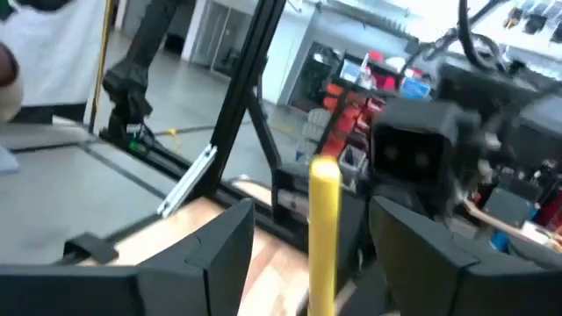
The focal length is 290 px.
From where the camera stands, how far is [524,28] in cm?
375.4

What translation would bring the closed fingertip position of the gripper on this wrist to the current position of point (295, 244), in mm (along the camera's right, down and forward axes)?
(14, 139, 418)

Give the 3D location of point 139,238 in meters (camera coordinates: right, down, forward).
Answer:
(-0.204, 0.112, 0.402)

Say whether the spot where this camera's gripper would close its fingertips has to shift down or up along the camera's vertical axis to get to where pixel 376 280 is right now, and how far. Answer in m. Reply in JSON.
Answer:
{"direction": "down", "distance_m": 0.042}

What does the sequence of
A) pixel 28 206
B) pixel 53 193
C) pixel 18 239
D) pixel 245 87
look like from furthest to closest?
1. pixel 53 193
2. pixel 28 206
3. pixel 18 239
4. pixel 245 87

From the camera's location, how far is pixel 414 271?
0.075m

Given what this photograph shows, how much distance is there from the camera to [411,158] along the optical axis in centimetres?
18.1

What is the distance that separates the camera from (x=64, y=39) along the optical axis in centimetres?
185.7

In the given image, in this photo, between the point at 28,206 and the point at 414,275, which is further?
the point at 28,206

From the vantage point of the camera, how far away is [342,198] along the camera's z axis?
0.597ft

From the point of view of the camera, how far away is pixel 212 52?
5653 mm

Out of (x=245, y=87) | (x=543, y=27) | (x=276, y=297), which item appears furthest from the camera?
(x=543, y=27)

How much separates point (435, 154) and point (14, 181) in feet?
6.782

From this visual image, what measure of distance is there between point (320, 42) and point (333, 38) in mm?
222

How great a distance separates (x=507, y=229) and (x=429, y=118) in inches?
82.90

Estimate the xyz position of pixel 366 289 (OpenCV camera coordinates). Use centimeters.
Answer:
(4.1, 6.3, 13.7)

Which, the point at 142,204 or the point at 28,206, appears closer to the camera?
the point at 28,206

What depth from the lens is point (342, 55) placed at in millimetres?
4932

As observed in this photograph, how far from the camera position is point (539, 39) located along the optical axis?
3681mm

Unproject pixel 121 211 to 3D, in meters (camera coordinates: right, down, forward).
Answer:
(-0.935, 0.305, 1.639)

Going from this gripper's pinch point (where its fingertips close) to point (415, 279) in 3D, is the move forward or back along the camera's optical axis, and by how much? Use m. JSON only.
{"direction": "back", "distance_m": 0.034}

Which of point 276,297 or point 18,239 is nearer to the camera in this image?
point 276,297

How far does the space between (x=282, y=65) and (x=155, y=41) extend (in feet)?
15.756

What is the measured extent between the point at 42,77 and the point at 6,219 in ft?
3.340

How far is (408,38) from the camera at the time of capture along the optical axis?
15.263 ft

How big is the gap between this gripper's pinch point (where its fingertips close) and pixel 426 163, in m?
0.107

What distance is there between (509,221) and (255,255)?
2.012 meters
